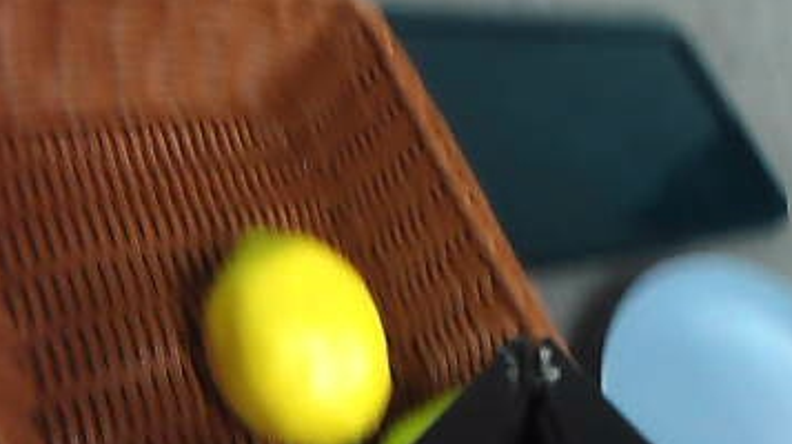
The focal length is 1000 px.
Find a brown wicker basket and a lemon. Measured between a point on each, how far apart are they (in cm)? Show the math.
Brown wicker basket: at (74, 129), depth ≈ 37.6 cm
Lemon: at (296, 336), depth ≈ 31.3 cm
Gap in the image plane ≈ 11.8 cm
Depth gap = 37.6 - 31.3 = 6.3 cm
Straight-line distance = sqrt(gap in the image plane^2 + depth gap^2) = sqrt(11.8^2 + 6.3^2) = 13.4 cm
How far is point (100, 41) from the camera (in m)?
0.375
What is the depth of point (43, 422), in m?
0.310
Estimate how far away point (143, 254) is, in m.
0.361
